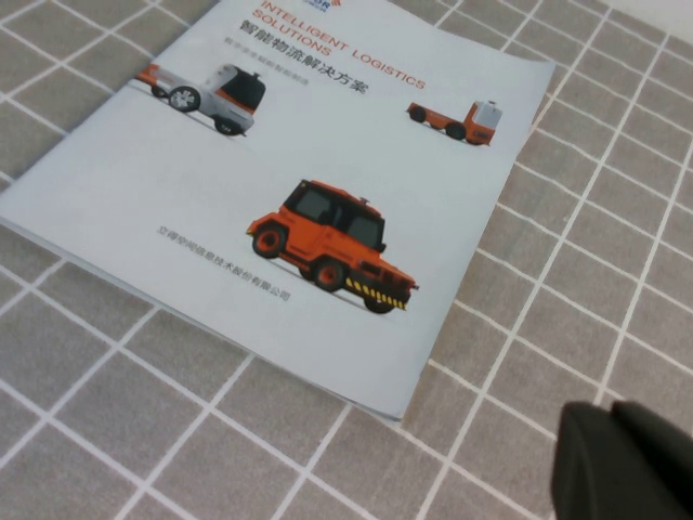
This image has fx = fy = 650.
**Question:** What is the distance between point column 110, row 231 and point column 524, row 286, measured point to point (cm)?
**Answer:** approximately 21.4 cm

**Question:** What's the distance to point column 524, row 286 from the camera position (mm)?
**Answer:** approximately 355 mm

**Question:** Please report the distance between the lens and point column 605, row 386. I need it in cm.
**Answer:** approximately 32.9 cm

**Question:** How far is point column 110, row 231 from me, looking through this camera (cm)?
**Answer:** approximately 31.8 cm

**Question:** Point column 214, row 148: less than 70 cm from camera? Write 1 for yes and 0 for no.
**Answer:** 1

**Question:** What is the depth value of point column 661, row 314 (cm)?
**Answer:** approximately 36.3 cm

